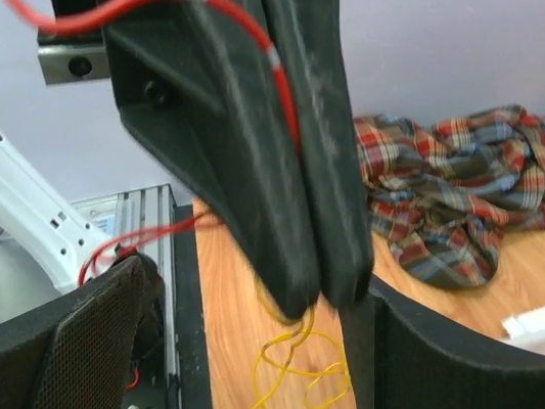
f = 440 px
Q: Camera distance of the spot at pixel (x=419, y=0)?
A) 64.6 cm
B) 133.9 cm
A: A) 64.6 cm
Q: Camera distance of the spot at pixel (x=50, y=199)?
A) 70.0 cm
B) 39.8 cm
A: B) 39.8 cm
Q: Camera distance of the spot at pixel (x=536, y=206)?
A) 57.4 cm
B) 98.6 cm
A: A) 57.4 cm
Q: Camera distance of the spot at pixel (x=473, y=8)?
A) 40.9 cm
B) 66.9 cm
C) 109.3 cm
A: B) 66.9 cm
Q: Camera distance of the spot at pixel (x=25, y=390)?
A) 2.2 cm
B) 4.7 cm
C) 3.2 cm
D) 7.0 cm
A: D) 7.0 cm
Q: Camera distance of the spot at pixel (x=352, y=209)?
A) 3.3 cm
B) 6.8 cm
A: B) 6.8 cm
